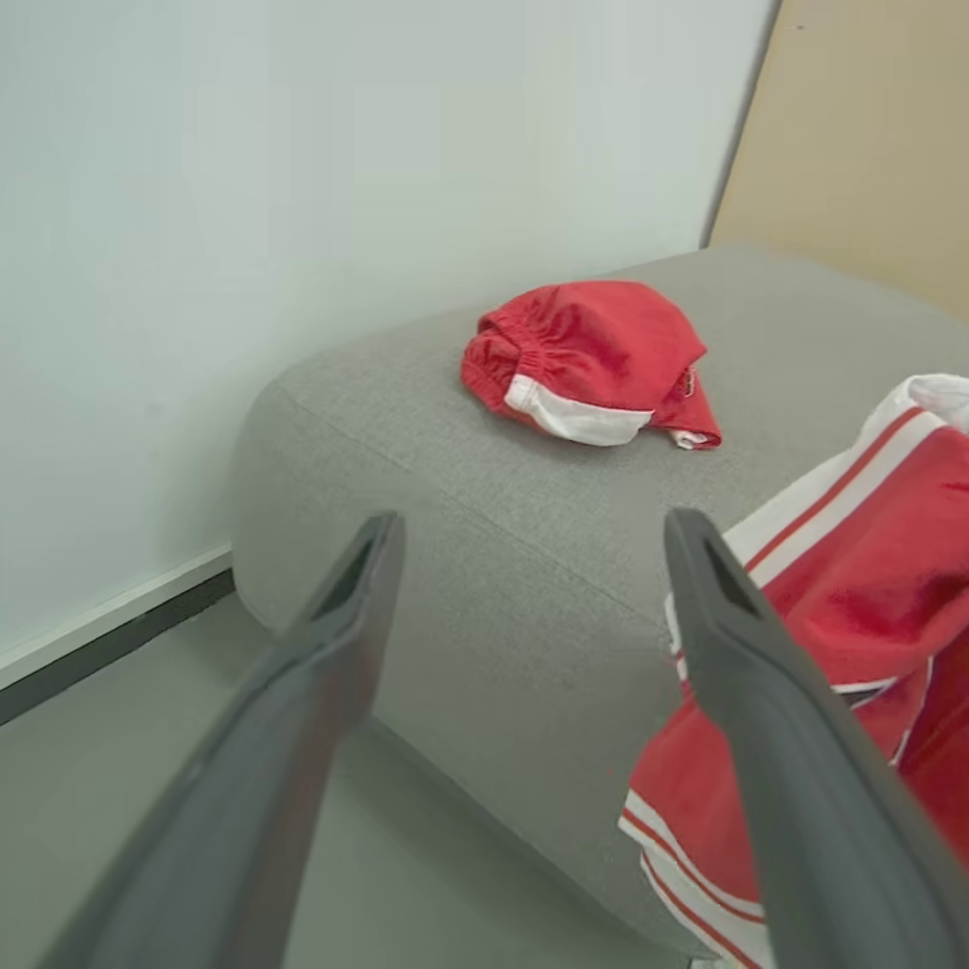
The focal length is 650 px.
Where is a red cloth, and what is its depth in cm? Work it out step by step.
Pixel: (583, 351)
Opposite edges: (465, 357), (693, 366)
Apparent size = √((693 - 465)² + (366 - 357)²) = 228 px
True size ≈ 18.0 cm
Depth = focal length × true size / apparent size = 650 × 18.0 / 228 = 51.3 cm
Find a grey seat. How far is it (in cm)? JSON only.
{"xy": [529, 697], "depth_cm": 43.8}
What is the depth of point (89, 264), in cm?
49.2
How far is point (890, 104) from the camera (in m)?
1.201
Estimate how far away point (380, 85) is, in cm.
63.8
